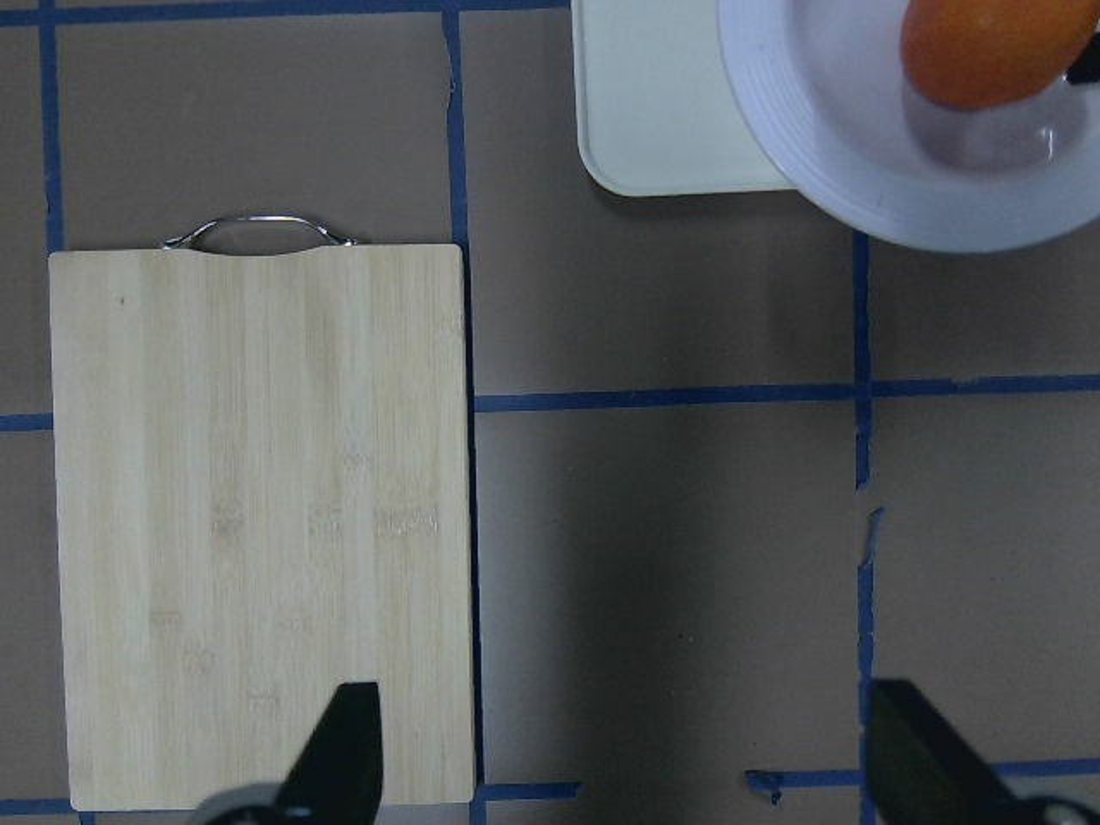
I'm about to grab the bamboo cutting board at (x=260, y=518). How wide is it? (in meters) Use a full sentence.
Side to side, the width of the bamboo cutting board at (x=260, y=518) is about 0.244 m.

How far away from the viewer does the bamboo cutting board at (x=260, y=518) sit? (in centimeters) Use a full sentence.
The camera sees the bamboo cutting board at (x=260, y=518) at a depth of 47.4 cm.

